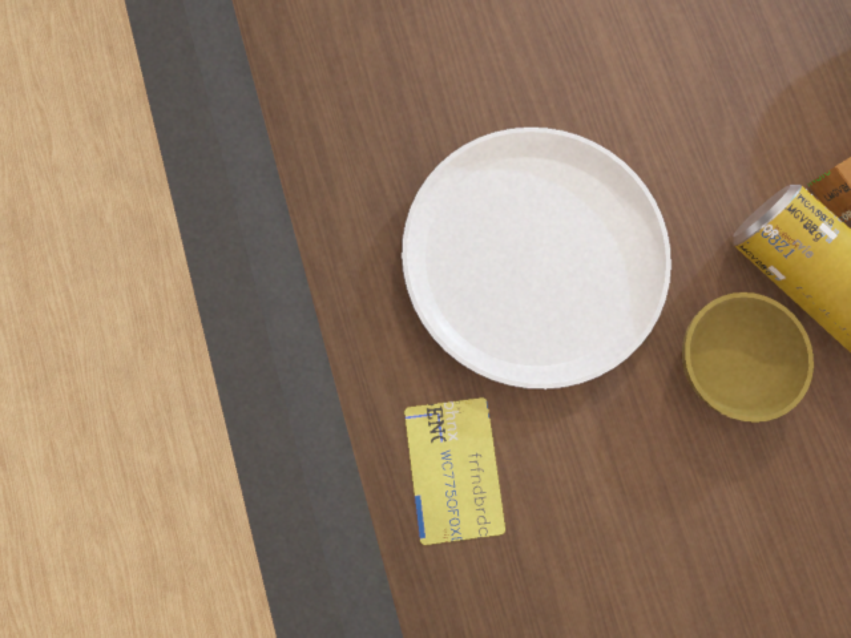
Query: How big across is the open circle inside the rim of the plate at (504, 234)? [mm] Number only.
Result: 171
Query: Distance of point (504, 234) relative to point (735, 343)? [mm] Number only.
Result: 170
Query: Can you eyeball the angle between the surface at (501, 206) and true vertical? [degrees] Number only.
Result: 90
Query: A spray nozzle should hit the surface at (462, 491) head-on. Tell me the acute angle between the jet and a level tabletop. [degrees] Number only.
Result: 90
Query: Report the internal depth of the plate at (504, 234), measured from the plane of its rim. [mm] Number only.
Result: 13
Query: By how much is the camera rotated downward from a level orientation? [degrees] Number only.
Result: 80
